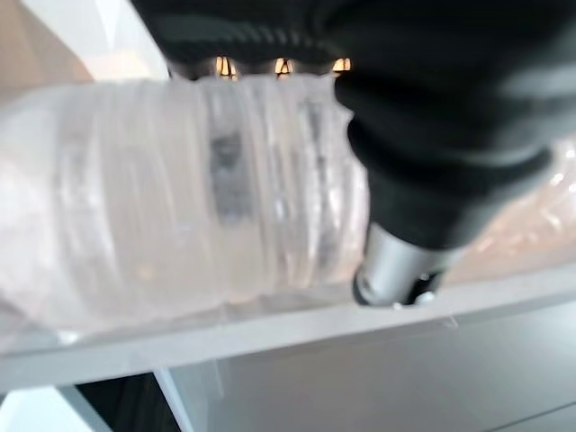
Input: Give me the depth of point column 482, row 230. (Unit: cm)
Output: Point column 482, row 230 sits about 6.8 cm away.
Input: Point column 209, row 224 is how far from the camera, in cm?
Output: I'd estimate 8.8 cm.
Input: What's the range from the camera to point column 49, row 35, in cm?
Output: It's 15.1 cm away.
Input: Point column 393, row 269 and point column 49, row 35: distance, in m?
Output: It's about 0.212 m.
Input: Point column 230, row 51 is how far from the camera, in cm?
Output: Approximately 7.6 cm.
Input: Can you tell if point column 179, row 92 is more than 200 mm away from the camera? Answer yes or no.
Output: No
